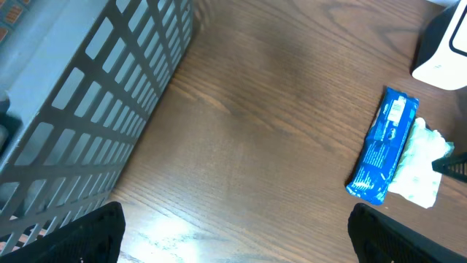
[request] How far are the pincers' tips from the blue Oreo cookie pack at x=387, y=136? Answer in a sentence.
[reply] The Euclidean distance from the gripper fingertips to the blue Oreo cookie pack at x=387, y=136 is 37.0 cm.
